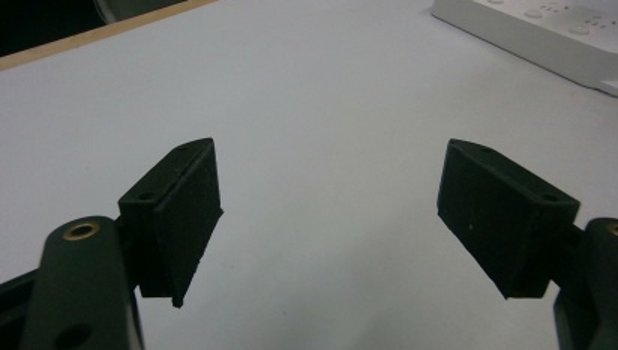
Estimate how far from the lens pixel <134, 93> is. 31.8 centimeters
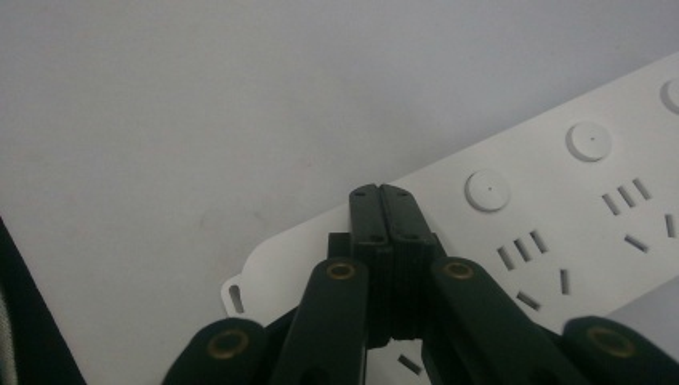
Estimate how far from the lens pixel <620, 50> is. 17.2 centimeters
